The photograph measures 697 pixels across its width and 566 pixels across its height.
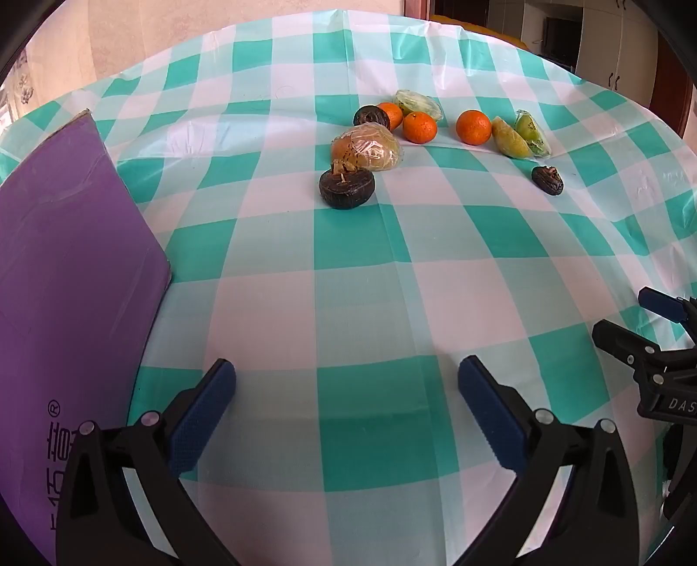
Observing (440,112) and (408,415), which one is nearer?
(408,415)

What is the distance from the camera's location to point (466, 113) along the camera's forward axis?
245 mm

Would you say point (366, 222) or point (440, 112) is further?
point (440, 112)

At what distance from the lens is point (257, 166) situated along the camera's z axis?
231 millimetres

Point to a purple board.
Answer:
(74, 279)

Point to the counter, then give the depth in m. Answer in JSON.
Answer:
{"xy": [361, 305], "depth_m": 0.138}

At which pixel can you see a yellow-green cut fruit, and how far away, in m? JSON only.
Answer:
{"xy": [509, 138], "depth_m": 0.228}

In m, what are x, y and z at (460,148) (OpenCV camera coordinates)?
(0.129, -0.159, 0.260)

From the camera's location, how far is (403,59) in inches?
10.70

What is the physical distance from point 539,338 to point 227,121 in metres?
0.34

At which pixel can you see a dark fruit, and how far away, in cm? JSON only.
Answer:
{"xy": [346, 188], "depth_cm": 17.1}

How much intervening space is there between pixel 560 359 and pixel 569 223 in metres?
0.16

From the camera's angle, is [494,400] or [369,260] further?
[369,260]

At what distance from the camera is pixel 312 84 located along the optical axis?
279 mm

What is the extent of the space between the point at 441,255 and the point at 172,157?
11.21 inches

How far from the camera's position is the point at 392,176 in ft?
0.70

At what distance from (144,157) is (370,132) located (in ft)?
0.78

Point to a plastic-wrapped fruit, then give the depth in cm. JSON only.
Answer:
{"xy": [368, 148], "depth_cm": 20.2}

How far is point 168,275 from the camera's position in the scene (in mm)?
144

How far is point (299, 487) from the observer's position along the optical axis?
0.09m

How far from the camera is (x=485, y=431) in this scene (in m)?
0.08

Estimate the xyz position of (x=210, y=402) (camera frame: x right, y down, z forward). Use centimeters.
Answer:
(-5.1, 4.3, 8.3)
